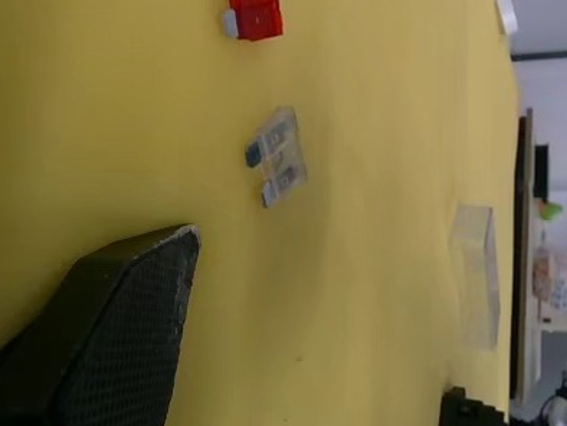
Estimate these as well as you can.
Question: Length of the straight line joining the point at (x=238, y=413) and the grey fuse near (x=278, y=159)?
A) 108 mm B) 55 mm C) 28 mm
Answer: B)

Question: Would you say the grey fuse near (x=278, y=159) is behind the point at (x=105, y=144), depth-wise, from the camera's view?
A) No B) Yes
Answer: B)

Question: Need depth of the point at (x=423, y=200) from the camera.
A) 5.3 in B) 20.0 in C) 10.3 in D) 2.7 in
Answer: C)

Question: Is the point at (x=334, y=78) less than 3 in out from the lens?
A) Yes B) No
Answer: B)

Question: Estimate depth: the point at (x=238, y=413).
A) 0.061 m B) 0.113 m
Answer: B)

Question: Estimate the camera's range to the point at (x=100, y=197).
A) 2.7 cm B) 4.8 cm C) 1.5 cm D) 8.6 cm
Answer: D)

